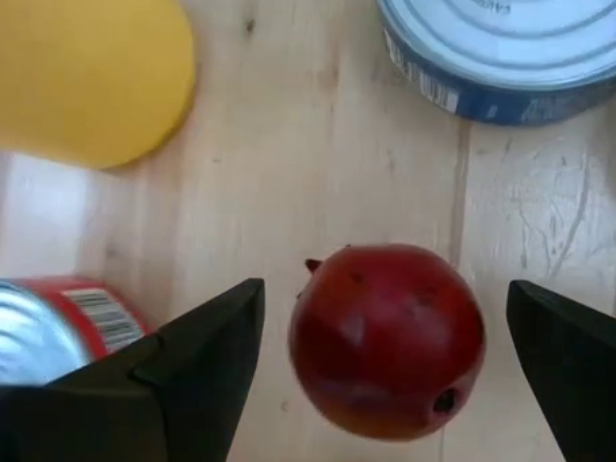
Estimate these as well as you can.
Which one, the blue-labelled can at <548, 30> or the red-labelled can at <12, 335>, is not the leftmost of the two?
the blue-labelled can
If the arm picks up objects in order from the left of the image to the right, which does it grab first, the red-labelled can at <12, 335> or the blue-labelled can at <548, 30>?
the red-labelled can
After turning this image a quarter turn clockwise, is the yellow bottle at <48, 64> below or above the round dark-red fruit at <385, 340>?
above
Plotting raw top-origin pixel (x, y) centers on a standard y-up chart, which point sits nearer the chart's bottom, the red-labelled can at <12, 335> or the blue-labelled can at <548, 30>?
the blue-labelled can
